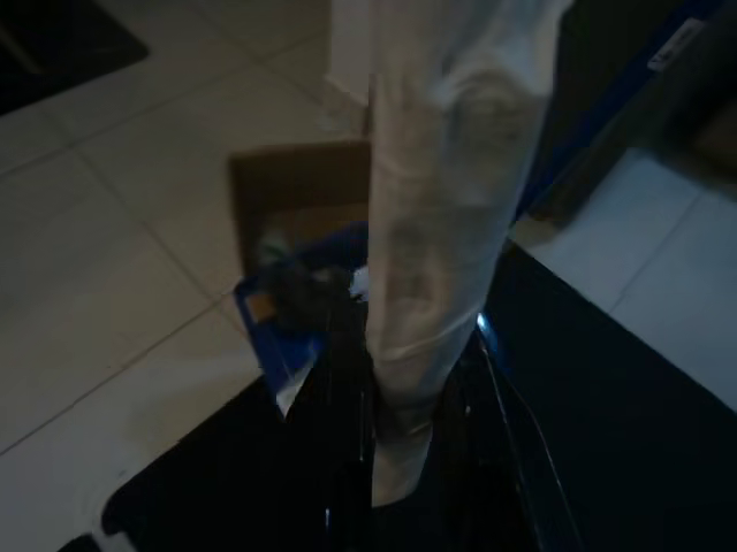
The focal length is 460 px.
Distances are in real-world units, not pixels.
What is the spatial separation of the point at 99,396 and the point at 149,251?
273mm

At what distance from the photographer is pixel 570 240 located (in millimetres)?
949

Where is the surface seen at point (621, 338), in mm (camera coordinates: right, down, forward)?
(471, 111, 853)

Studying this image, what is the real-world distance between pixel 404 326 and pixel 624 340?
92.6 centimetres

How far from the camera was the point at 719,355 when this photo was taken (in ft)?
2.849

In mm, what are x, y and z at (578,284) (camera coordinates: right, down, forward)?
(413, 10, 902)

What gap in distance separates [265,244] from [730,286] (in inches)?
38.09

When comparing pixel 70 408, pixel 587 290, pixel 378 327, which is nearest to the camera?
pixel 378 327

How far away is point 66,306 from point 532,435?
92.9cm

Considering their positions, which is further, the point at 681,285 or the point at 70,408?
the point at 681,285

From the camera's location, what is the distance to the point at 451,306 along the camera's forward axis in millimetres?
62

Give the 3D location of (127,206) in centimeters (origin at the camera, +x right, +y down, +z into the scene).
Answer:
(-47.7, -14.4, 89.3)

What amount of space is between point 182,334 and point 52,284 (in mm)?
261

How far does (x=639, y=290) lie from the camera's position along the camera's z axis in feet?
2.987

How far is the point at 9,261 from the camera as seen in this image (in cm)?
82.5

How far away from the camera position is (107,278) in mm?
829

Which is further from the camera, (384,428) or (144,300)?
(144,300)

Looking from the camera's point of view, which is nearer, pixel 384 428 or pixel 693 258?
pixel 384 428

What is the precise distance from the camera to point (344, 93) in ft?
3.462

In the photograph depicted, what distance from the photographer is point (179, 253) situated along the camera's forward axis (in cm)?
86.4

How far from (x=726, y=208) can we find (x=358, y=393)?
1328 mm

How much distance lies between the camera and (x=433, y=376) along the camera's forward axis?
0.233ft

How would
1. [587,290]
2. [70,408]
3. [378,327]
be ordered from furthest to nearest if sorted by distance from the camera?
1. [587,290]
2. [70,408]
3. [378,327]
